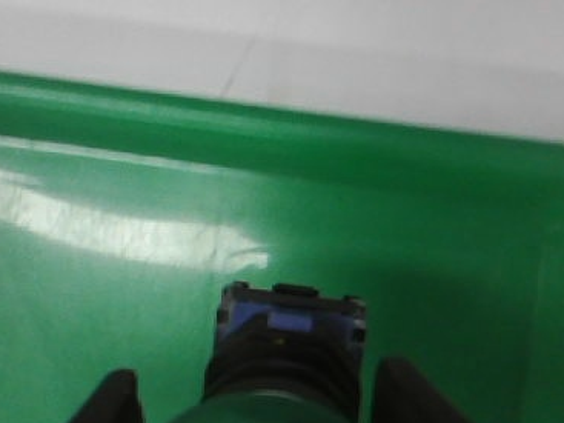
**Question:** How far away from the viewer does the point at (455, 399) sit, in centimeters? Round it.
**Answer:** around 26cm

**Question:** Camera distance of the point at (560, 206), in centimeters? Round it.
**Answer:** around 24cm

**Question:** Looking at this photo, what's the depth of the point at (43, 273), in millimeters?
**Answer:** around 257mm

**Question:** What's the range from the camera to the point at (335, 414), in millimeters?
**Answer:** around 103mm

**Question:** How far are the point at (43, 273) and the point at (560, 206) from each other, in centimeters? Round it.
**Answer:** around 17cm

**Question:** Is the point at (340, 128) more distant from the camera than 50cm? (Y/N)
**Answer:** N

